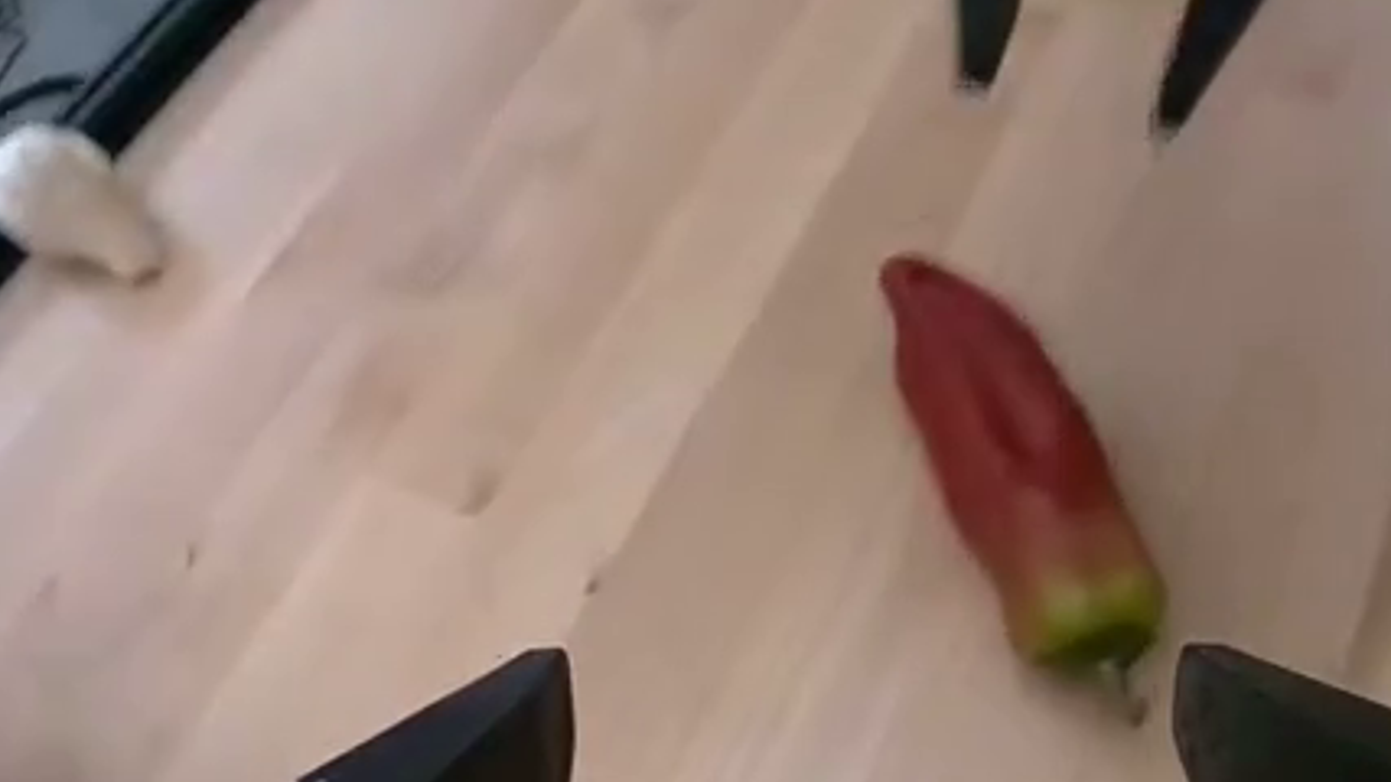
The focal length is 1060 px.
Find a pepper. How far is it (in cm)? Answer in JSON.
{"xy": [1018, 464], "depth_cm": 25.5}
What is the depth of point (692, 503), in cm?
30.9
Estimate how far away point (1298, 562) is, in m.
0.268
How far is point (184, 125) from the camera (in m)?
0.441
